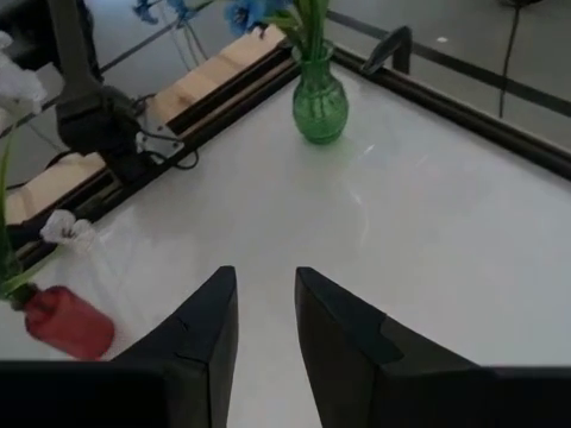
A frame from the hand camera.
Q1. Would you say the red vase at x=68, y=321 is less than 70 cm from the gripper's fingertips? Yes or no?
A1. yes

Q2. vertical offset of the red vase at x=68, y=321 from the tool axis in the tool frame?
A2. down: 18.8 cm

